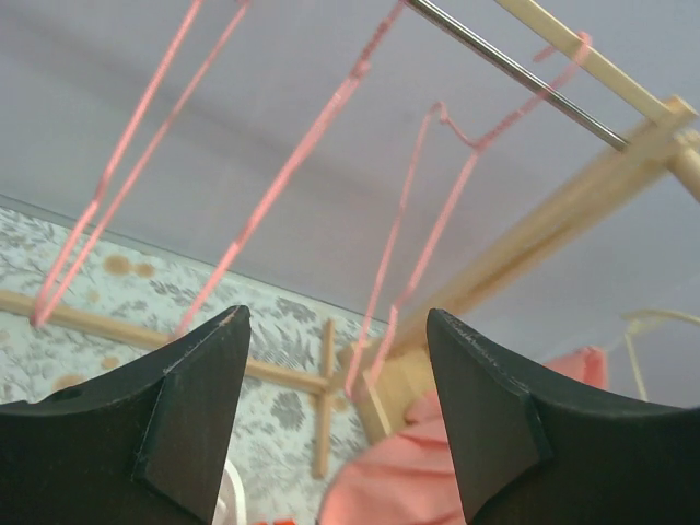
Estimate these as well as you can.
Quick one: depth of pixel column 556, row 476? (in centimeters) 6.2 cm
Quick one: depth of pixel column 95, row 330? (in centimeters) 59.2 cm
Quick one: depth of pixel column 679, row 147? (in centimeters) 45.7 cm
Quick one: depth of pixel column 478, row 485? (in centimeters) 9.6 cm
